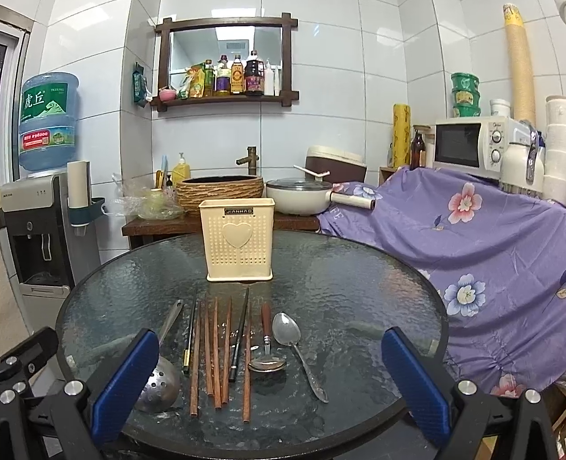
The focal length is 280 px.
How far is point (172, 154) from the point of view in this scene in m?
1.38

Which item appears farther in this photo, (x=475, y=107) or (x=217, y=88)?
(x=217, y=88)

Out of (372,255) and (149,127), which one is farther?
(149,127)

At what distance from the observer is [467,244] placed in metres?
0.73

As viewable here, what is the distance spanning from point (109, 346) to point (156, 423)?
0.550 feet

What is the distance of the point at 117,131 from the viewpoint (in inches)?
36.82

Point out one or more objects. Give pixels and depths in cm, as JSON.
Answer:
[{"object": "utensils", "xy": [224, 349], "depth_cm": 33.5}, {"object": "holder", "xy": [236, 240], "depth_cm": 52.7}]

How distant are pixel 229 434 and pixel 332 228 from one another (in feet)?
3.04

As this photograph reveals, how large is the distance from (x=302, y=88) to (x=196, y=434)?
155.1 cm

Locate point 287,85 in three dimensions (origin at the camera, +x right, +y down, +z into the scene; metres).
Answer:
(0.032, -0.774, 1.331)

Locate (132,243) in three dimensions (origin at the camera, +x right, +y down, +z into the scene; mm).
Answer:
(-648, 49, 1060)

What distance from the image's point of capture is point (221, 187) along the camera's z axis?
1035 millimetres

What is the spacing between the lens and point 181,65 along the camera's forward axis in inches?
49.80

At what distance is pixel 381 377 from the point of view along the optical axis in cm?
29.0

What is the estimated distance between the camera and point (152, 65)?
1.20 meters

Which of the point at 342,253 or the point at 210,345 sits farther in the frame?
the point at 342,253

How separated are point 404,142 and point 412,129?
10.5 cm

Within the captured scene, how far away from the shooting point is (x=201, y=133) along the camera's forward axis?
4.508 feet
